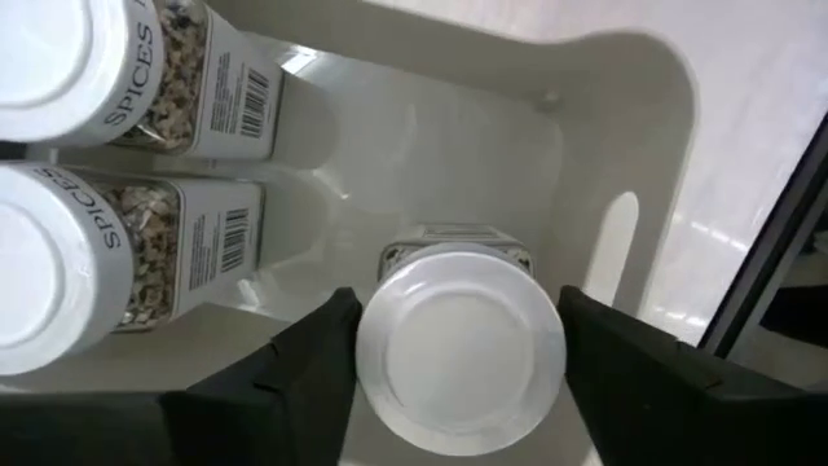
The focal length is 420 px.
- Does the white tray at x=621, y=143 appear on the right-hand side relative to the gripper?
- yes
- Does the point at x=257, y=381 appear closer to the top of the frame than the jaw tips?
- no
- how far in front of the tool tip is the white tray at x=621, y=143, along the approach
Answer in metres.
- 0.050 metres
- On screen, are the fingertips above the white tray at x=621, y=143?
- no
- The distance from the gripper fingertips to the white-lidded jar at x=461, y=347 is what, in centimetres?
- 2.4 centimetres
